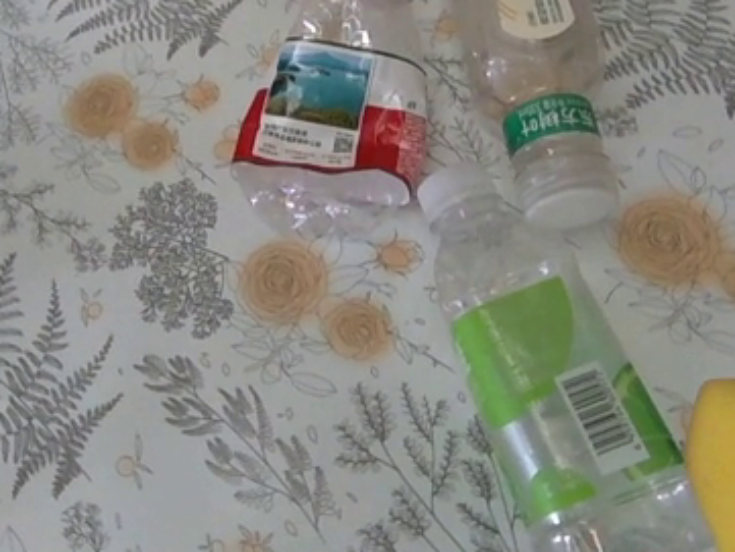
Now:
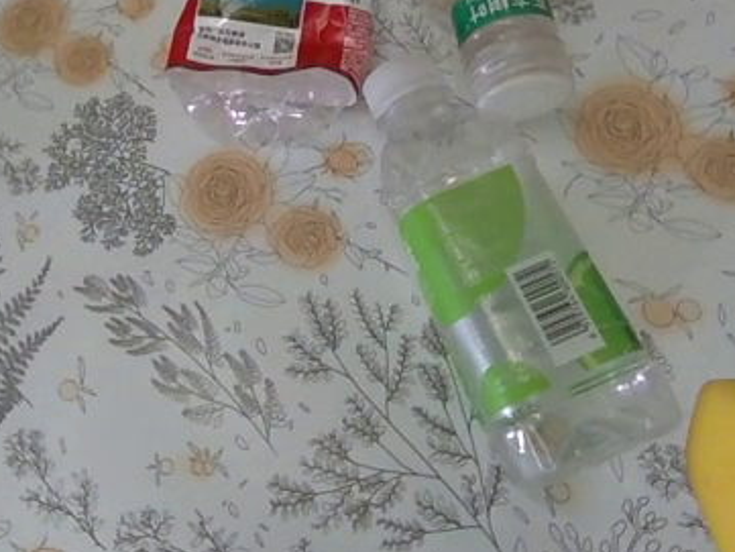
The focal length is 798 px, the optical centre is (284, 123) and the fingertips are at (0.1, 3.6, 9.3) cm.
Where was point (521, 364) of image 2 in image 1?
[568, 470]
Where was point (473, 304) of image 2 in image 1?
[523, 409]
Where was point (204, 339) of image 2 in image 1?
[257, 423]
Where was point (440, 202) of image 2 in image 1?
[493, 309]
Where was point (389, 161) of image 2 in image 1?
[443, 265]
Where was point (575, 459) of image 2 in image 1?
out of view
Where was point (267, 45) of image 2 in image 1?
[328, 144]
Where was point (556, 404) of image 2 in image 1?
[601, 512]
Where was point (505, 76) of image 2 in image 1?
[554, 189]
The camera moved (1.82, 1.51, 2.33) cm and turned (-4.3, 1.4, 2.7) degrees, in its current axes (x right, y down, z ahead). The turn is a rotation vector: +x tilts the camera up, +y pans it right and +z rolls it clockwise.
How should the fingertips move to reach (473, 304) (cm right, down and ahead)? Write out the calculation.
Same point in image 1: (523, 409)
Lens distortion: small
With the camera's turn undone = (523, 409) rotated by (4.3, -1.4, -2.7) degrees = (508, 331)
Parallax in x = 508 - 473 = 35 px
Pixels from centre = 508 - 284 = 224 px
Depth = (focal length · move right - pixels from centre · move ahead) / parallax = (798 · 1.82 - 224 · 2.33) / 35 = (1452.36 - 521.92) / 35 = 930.44 / 35 = 26.6 cm
Right of the camera = (x - centre x) · depth / focal length = (473 - 284) · 26.6 / 798 = 6.3 cm
Down from the camera = (y - centre y) · depth / focal length = (304 - 123) · 26.6 / 798 = 6.0 cm
From the fingertips = (right, down, depth) - fingertips = (6.3, 6.0, 26.6) - (0.1, 3.6, 9.3) = (6.2, 2.4, 17.3) cm
Would the fingertips close on that exact spot? no
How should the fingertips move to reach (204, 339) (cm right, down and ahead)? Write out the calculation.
Same point in image 1: (257, 423)
Lens distortion: small
With the camera's turn undone = (257, 423) rotated by (4.3, -1.4, -2.7) degrees = (251, 358)
Parallax in x = 251 - 204 = 47 px
Pixels from centre = 251 - 284 = -33 px
Depth = (focal length · move right - pixels from centre · move ahead) / parallax = (798 · 1.82 - (-33) · 2.33) / 47 = (1452.36 - (-76.89)) / 47 = 1529.25 / 47 = 32.5 cm
Right of the camera = (x - centre x) · depth / focal length = (204 - 284) · 32.5 / 798 = -3.3 cm
Down from the camera = (y - centre y) · depth / focal length = (339 - 123) · 32.5 / 798 = 8.8 cm
From the fingertips = (right, down, depth) - fingertips = (-3.3, 8.8, 32.5) - (0.1, 3.6, 9.3) = (-3.4, 5.2, 23.2) cm
Would the fingertips close on that exact spot? no
